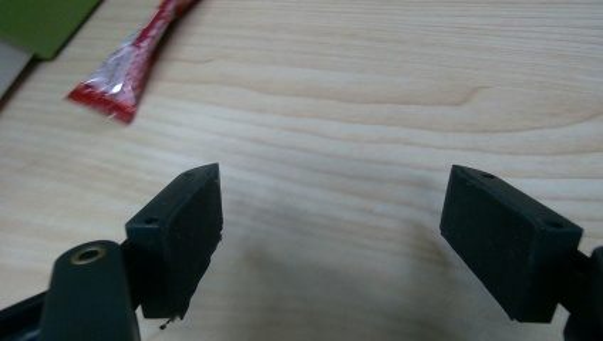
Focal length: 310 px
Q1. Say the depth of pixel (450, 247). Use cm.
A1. Around 11.0 centimetres.

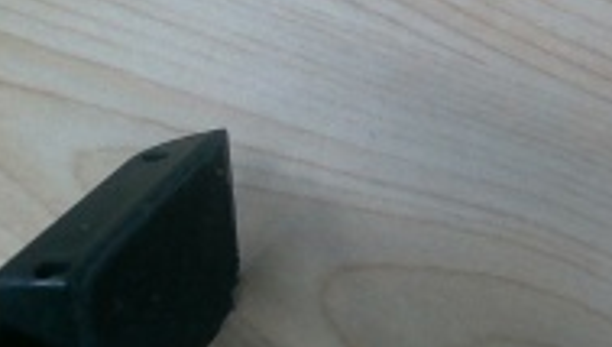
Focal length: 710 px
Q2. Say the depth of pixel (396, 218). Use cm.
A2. Around 11.0 centimetres.

